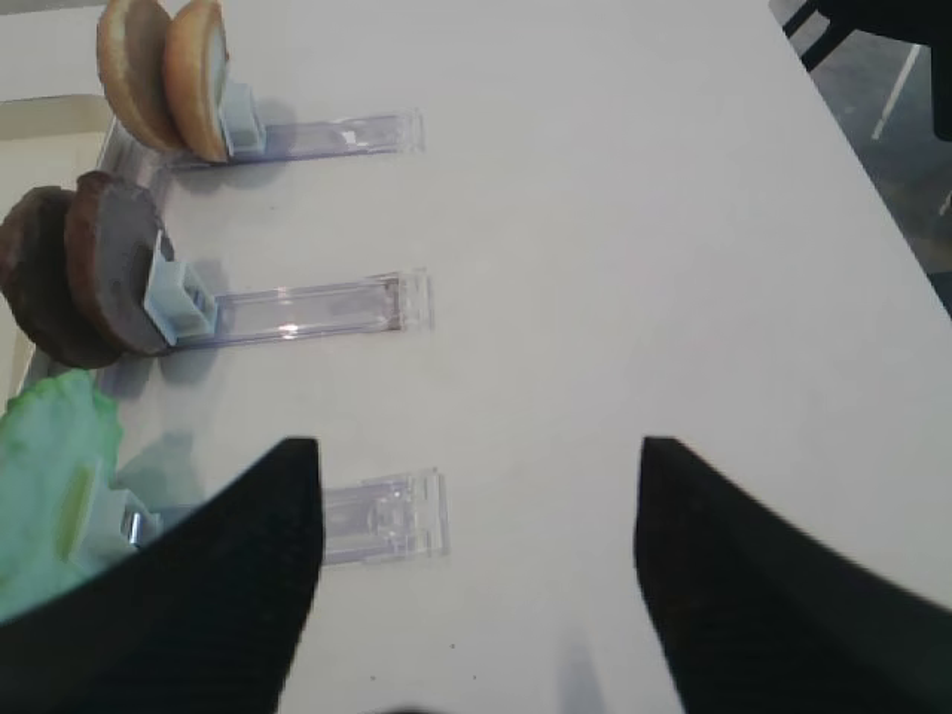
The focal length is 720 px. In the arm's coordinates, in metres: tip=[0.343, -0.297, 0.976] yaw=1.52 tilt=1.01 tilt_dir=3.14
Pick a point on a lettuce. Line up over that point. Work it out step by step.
Lettuce: pixel (52, 463)
Where the gripper would land: (509, 704)
Error right in the image ≈ -0.172 m
Error up in the image ≈ 0.073 m
Image right, in the arm's axes = (cos(yaw), sin(yaw)) = (cos(1.52), sin(1.52)) = (0.051, 0.999)
Image up, in the arm's axes = (-sin(yaw), cos(yaw)) = (-0.999, 0.051)
Move = error right × image right + error up × image up = -0.172 × (0.051, 0.999) + 0.073 × (-0.999, 0.051) = (-0.082, -0.168) m
Goal = tip + move = (0.343, -0.297) + (-0.082, -0.168) = (0.261, -0.465) m
Length of the move = √((-0.082)² + (-0.168)²) = 0.187 m
Already lined up (within 0.02 m)? 0.187 ≥ 0.02, so no
